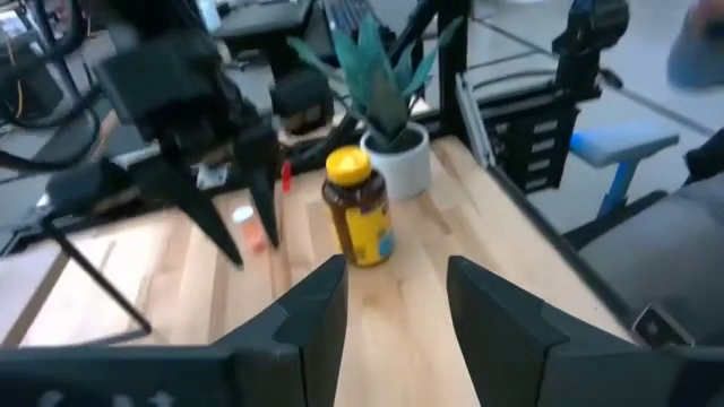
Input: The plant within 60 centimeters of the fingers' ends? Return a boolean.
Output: True
